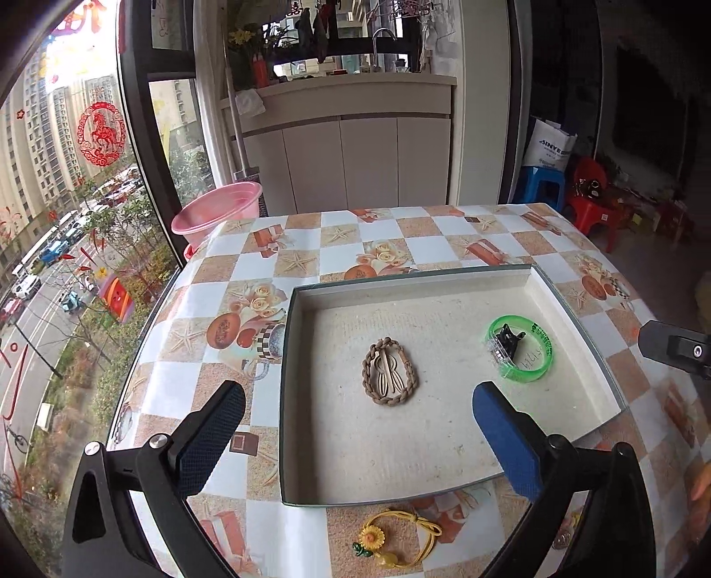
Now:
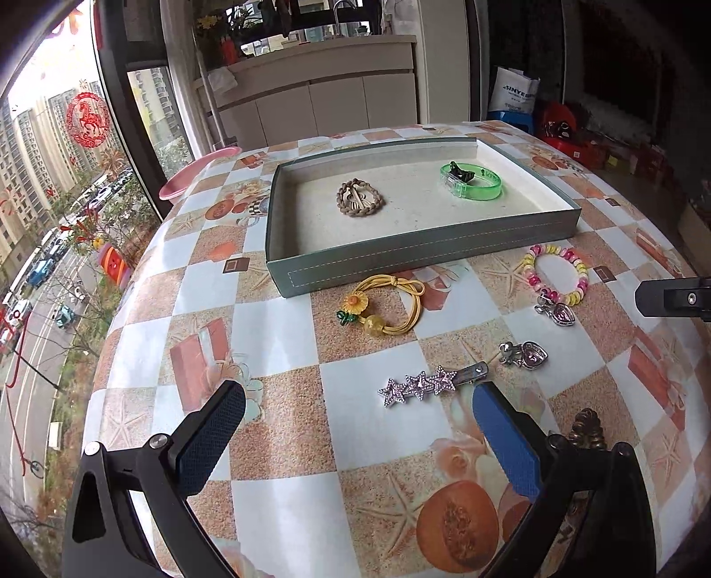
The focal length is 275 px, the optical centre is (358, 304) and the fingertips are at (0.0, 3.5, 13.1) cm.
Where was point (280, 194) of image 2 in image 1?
[295, 339]
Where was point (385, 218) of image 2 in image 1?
[416, 413]
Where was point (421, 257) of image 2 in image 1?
[446, 487]
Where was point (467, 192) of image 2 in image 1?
[513, 374]
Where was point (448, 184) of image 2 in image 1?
[493, 355]
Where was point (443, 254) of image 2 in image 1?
[470, 482]
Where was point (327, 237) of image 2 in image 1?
[348, 429]
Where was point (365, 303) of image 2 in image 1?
[381, 540]
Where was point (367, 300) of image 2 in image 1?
[384, 535]
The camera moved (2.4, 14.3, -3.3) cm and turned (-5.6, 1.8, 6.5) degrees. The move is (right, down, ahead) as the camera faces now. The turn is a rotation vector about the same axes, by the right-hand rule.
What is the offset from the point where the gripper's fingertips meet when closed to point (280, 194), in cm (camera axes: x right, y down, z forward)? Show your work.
Same point in image 1: (295, 339)
Lens distortion: too large to triangulate
Depth ≈ 28.8 cm
Right of the camera ≈ -8.9 cm
Down from the camera ≈ -12.6 cm
From the fingertips = (right, down, depth) - fingertips = (-8.9, -12.6, 28.8) - (0.0, 3.5, 13.1) = (-8.9, -16.1, 15.7) cm
Between the fingers? no
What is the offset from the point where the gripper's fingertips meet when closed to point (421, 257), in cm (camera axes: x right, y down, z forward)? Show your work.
Same point in image 1: (446, 487)
Lens distortion: too large to triangulate
Depth ≈ 20.0 cm
Right of the camera = (x - centre x) · depth / focal length = (421 - 358) · 20.0 / 275 = 4.6 cm
Down from the camera = (y - centre y) · depth / focal length = (257 - 304) · 20.0 / 275 = -3.4 cm
From the fingertips = (right, down, depth) - fingertips = (4.6, -3.4, 20.0) - (0.0, 3.5, 13.1) = (4.6, -6.9, 6.9) cm
Between the fingers? no
